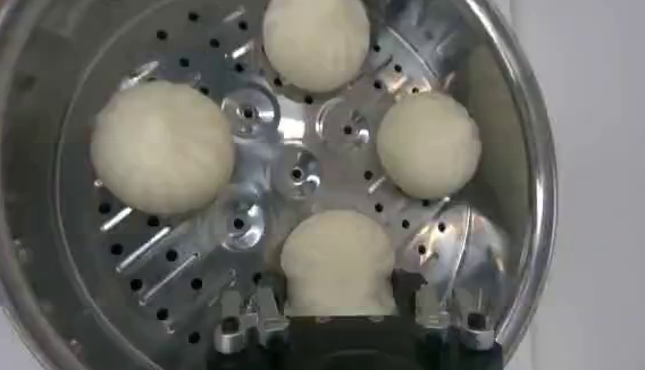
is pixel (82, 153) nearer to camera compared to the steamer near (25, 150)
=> No
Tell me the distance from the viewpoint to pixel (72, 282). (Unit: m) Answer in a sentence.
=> The range from the camera to pixel (72, 282) is 0.190 meters.
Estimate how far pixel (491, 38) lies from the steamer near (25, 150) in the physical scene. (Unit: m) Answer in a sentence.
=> A string stretched from the steamer near (25, 150) to pixel (491, 38) would measure 0.264 meters.
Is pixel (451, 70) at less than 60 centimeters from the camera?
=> Yes
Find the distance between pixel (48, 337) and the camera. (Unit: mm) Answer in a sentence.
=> The estimated depth of pixel (48, 337) from the camera is 135 millimeters.
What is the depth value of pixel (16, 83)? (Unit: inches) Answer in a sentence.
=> Pixel (16, 83) appears at a camera distance of 6.2 inches.
